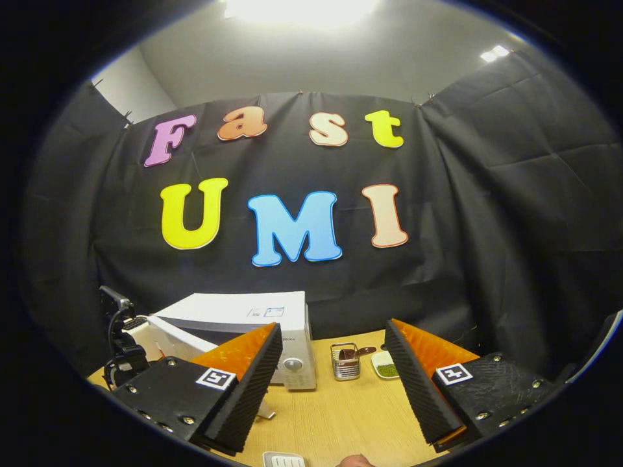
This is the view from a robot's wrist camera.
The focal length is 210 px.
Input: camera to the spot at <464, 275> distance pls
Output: 0.712 m
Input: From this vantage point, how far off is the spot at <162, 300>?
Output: 0.670 m
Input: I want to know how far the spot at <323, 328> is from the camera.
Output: 0.720 m
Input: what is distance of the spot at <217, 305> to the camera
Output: 0.508 m
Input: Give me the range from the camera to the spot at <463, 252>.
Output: 0.725 m
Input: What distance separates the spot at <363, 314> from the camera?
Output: 0.741 m
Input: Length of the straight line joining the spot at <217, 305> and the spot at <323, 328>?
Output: 0.419 m
